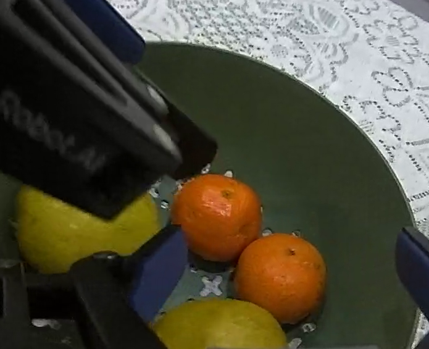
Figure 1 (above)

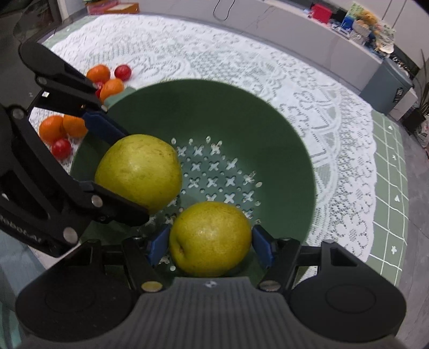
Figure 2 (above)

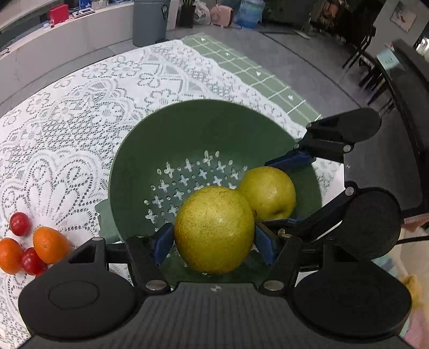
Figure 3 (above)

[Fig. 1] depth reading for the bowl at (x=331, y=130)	0.232 meters.
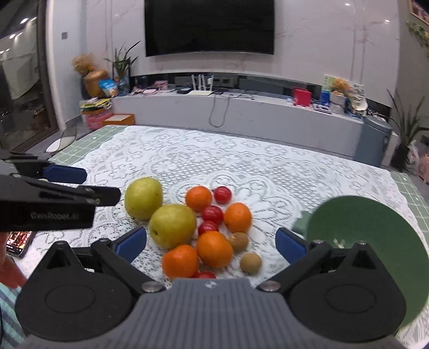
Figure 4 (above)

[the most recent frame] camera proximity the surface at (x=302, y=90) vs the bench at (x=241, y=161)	The bench at (x=241, y=161).
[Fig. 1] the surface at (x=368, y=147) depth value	0.219 meters.
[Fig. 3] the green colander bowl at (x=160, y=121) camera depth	0.195 meters.
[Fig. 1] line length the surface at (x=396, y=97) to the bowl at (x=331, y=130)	0.180 meters.
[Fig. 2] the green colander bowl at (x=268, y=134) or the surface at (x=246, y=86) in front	The green colander bowl at (x=268, y=134).
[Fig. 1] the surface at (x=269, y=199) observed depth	0.272 meters.
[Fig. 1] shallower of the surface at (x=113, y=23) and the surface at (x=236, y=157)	The surface at (x=113, y=23).
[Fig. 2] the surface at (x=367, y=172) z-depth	0.259 meters.
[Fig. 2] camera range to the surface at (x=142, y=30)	0.389 meters.
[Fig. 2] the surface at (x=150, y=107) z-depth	0.191 meters.
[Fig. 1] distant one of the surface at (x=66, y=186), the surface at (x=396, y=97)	The surface at (x=396, y=97).
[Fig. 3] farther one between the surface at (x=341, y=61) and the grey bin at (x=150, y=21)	The surface at (x=341, y=61).
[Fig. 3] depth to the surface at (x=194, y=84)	0.348 meters.
